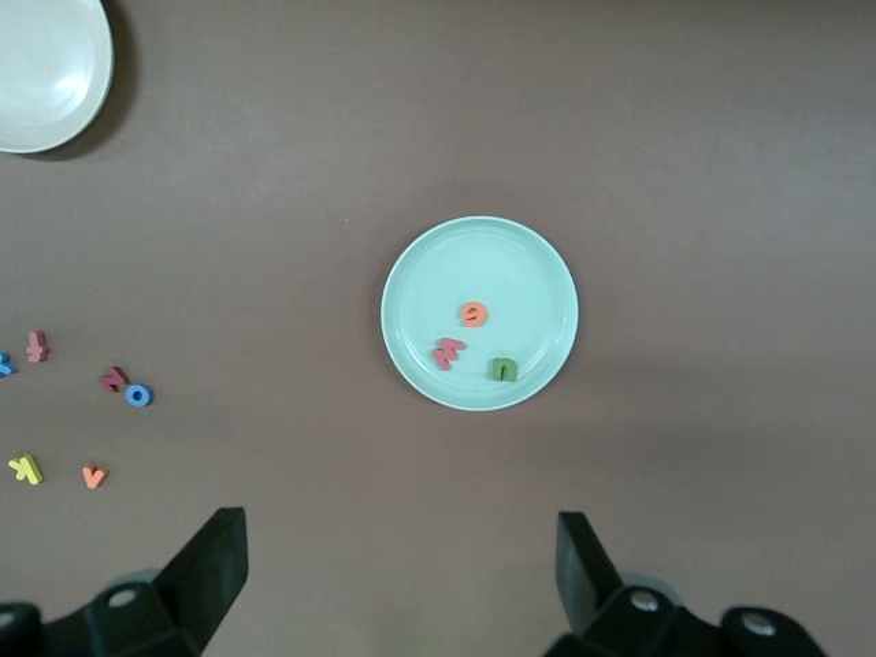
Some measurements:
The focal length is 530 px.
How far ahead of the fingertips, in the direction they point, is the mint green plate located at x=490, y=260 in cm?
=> 39.0 centimetres
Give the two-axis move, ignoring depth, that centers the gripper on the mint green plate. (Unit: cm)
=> Right by 6.5 centimetres and up by 8.7 centimetres
